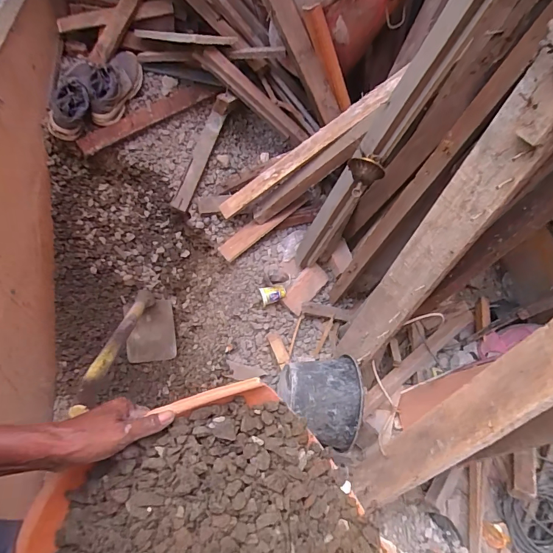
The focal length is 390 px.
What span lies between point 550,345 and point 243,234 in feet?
3.03

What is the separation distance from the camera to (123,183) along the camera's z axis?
135.6 cm

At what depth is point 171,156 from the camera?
1368 millimetres

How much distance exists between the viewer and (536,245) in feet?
4.94

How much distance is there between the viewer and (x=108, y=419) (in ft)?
1.51

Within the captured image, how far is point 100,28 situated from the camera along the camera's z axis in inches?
53.62

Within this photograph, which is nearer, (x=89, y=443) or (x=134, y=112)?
(x=89, y=443)

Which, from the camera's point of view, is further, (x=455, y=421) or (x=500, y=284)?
(x=500, y=284)

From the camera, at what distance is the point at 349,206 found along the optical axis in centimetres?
109.5

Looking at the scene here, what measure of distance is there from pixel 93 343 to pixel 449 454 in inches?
43.67

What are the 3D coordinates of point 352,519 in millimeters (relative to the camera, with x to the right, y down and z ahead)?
(96, 308, 495)

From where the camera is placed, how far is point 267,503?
48.4 cm

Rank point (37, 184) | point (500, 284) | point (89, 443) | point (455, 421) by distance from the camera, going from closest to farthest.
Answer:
point (89, 443)
point (455, 421)
point (37, 184)
point (500, 284)

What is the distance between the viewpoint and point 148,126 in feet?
4.37

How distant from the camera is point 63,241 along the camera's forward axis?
129.3 cm

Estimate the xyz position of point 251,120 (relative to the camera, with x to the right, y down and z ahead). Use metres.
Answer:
(-0.093, -0.588, 1.472)

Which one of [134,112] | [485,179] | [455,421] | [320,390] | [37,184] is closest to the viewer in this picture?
[485,179]

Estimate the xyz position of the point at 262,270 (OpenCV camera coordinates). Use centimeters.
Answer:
(-4.7, -2.2, 133.4)

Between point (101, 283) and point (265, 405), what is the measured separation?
101.1cm

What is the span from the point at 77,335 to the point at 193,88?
92.9 cm

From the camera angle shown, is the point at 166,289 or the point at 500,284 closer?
the point at 166,289

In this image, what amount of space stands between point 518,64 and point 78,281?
1.32m

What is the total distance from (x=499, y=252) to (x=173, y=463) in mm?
898
